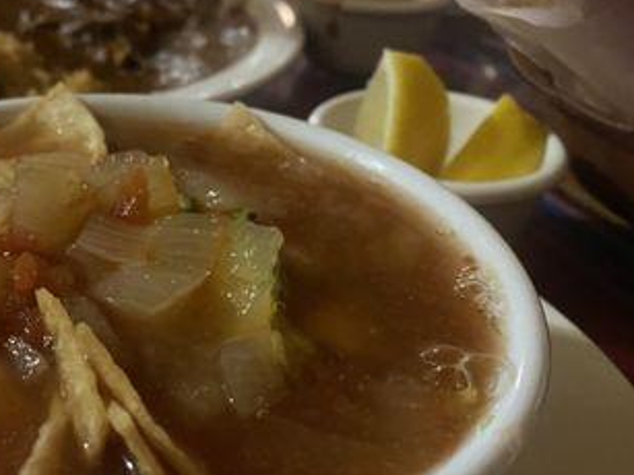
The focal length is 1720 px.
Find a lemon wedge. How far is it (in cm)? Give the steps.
Location: (405, 112)
Endpoints: (387, 50), (426, 172)
Span in pixels = √((426 - 387)² + (172 - 50)²) = 128 px
Physical span ≈ 4.5 cm
Depth = focal length · physical span / span in pixels = 1720 · 4.5 / 128 = 60.5 cm
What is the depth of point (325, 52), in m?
0.813
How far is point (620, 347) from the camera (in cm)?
56.3
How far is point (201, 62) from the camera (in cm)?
78.8
